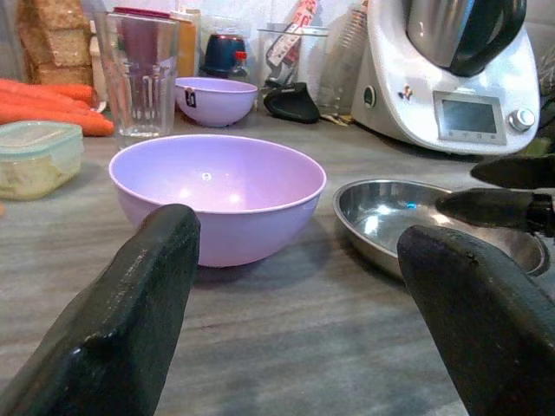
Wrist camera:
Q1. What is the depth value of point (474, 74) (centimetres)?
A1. 57.3 centimetres or so.

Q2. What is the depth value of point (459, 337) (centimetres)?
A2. Roughly 7.6 centimetres.

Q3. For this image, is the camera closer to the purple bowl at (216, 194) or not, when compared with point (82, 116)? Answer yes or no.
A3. yes

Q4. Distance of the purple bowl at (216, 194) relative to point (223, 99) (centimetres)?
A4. roughly 27.8 centimetres

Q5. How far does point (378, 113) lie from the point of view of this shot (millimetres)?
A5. That's 587 millimetres.

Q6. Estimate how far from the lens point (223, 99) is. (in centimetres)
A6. The camera is 52.1 centimetres from point (223, 99).

